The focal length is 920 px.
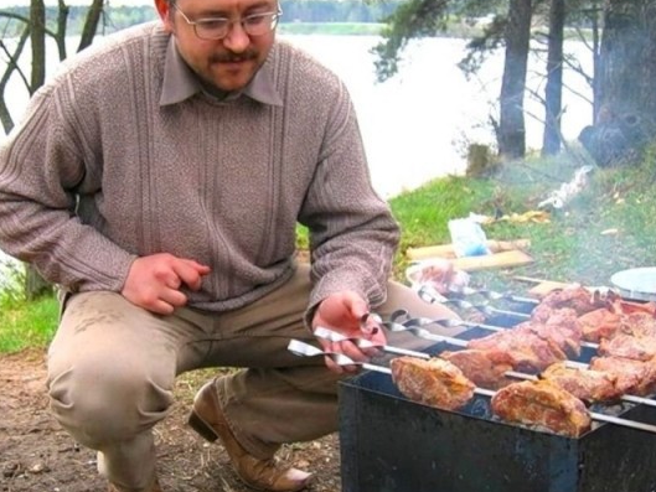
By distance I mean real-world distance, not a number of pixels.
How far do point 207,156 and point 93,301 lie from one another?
0.59m

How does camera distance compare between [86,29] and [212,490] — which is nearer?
[212,490]

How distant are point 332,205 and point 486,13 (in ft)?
55.4

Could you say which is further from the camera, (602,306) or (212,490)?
(212,490)

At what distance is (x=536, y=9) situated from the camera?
21.1m

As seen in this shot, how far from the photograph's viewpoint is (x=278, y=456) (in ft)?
12.0

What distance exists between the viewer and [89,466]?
3560 mm

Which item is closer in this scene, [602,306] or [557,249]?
[602,306]

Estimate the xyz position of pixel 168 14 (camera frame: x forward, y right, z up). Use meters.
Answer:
(2.87, -0.50, 0.73)

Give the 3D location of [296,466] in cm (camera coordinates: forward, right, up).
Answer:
(358, -12, -86)

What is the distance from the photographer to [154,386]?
105 inches

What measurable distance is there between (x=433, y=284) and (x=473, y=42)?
18.0 meters

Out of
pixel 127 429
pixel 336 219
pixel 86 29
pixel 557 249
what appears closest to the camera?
pixel 127 429

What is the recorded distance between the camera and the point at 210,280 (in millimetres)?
3063

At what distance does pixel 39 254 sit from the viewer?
2926 mm

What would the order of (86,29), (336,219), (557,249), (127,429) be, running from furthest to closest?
(86,29)
(557,249)
(336,219)
(127,429)

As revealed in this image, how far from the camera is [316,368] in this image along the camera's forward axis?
10.5 ft

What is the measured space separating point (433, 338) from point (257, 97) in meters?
0.98

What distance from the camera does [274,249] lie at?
3192 millimetres

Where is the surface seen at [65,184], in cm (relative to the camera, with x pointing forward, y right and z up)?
(301, -87, 21)

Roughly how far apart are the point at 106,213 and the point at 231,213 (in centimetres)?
41

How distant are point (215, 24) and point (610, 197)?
6.00 metres

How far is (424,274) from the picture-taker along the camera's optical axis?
3.12 m
